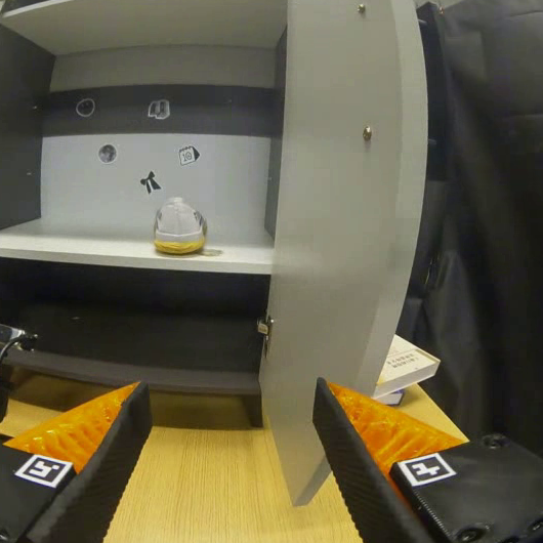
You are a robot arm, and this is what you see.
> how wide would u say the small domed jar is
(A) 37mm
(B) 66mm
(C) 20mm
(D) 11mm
B
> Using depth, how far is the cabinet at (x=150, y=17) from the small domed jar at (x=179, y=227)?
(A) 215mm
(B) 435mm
B
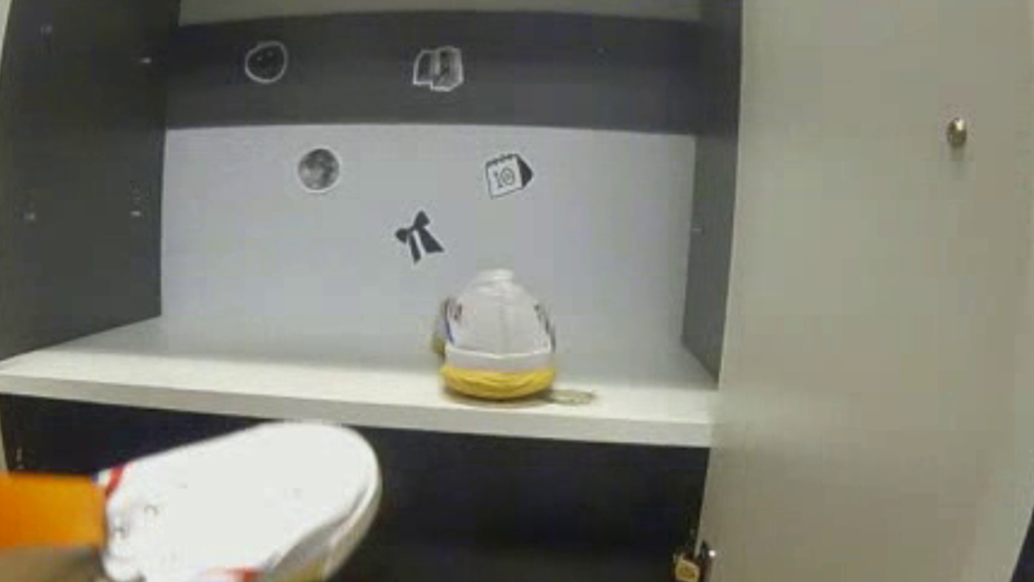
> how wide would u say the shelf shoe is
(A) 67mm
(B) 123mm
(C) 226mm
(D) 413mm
A
